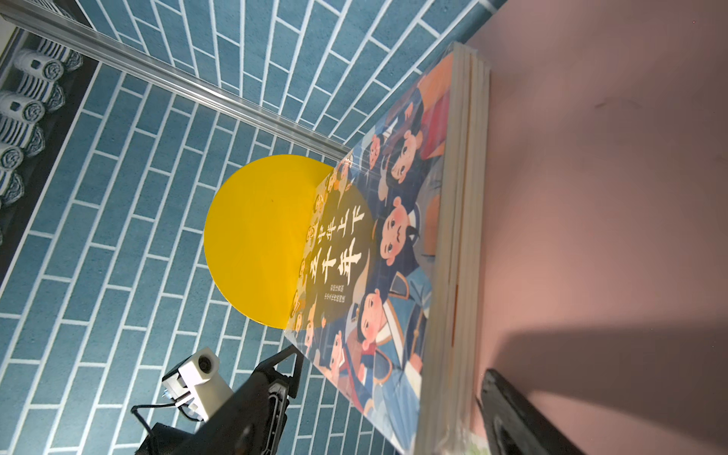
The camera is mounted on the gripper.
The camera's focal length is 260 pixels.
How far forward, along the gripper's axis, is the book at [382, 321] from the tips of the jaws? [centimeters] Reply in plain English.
About 3.3 centimetres along the axis.

